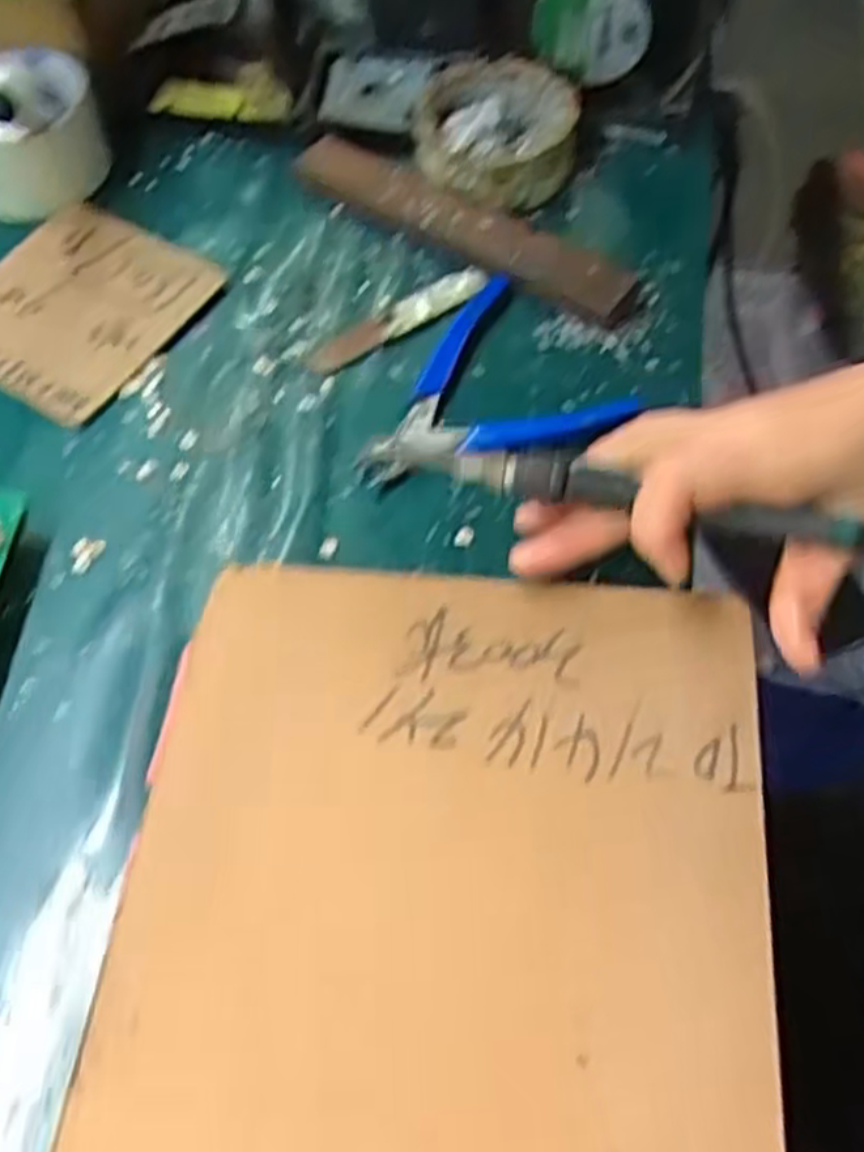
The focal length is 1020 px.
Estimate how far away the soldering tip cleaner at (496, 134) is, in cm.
52.8
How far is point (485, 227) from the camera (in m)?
0.51
